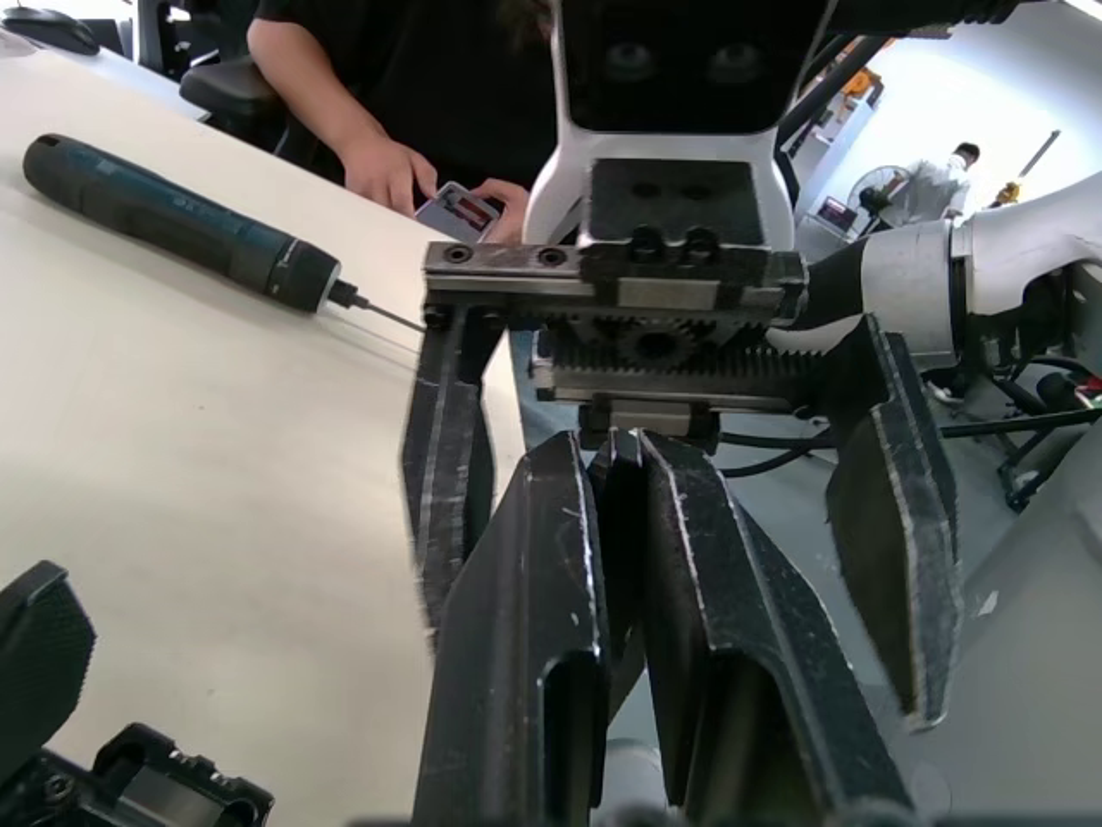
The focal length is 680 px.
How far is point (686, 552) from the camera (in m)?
0.065
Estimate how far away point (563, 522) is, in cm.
6.8
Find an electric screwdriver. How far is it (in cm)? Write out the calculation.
Location: (171, 214)
Edges: (210, 267), (235, 212)
Size in the image = √((235 − 210)² + (267 − 212)²) = 60 px
Real size ≈ 3.6 cm
Depth = focal length × real size / size in the image = 680 × 3.6 / 60 = 40.8 cm
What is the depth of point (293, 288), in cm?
39.9
